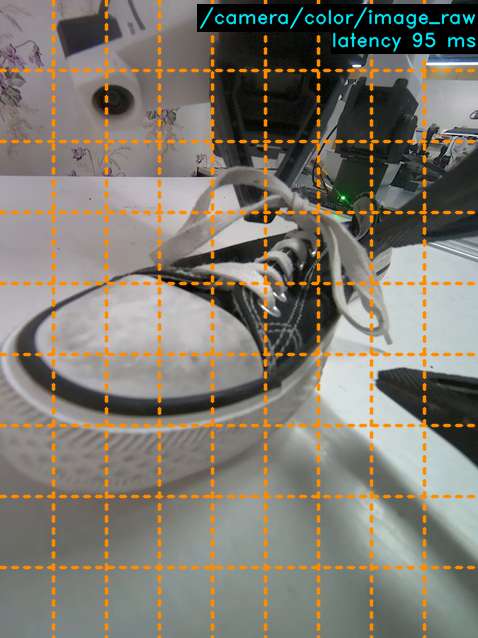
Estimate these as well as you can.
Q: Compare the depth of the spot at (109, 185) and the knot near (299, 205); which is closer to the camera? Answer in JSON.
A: {"result": "knot near (299, 205)"}
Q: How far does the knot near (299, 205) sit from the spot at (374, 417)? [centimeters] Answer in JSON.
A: {"result_cm": 9.8}
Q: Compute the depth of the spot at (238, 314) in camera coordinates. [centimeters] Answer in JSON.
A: {"result_cm": 8.5}
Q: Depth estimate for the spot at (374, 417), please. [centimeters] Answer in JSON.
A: {"result_cm": 11.0}
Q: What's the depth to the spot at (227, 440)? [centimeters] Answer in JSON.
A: {"result_cm": 7.1}
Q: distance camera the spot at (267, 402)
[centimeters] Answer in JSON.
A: {"result_cm": 7.7}
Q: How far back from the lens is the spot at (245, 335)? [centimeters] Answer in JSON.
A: {"result_cm": 7.7}
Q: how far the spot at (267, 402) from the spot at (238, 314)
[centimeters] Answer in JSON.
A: {"result_cm": 2.7}
